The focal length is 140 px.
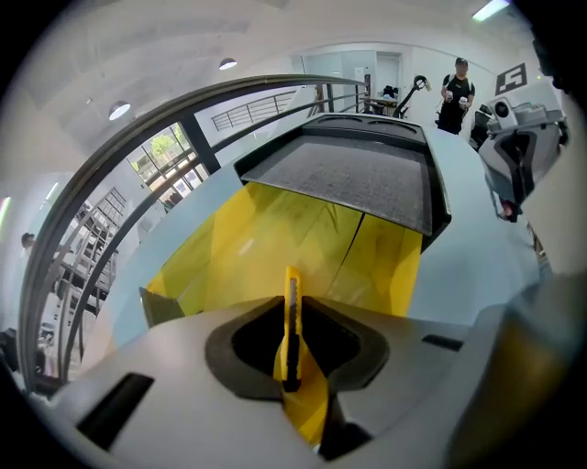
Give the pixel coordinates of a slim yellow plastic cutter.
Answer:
(290, 316)

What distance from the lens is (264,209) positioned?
192 mm

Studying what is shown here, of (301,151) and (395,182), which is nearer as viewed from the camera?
(395,182)

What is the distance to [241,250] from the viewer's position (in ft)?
0.53

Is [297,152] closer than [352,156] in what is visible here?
No

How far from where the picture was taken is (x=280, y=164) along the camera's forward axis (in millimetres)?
152

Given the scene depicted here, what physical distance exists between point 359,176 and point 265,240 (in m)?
0.12

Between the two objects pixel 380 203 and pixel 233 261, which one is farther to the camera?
pixel 233 261

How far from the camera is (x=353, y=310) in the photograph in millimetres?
72

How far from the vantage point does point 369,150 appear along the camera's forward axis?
13.9 centimetres

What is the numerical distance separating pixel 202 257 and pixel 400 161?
0.824 feet

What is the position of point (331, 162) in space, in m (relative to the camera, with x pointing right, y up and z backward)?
(0.039, 0.072, -0.134)

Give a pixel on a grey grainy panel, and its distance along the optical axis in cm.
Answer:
(363, 176), 11.0 cm

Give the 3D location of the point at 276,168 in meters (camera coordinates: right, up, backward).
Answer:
(-0.020, 0.072, -0.148)

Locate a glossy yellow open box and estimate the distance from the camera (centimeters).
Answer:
[271,232], 16.8 centimeters

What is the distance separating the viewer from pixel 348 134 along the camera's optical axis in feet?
0.55

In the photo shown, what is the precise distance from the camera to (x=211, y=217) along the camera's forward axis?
0.492ft

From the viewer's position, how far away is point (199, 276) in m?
0.15

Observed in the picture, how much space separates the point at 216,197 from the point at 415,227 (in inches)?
12.94

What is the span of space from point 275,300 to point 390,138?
0.23 meters
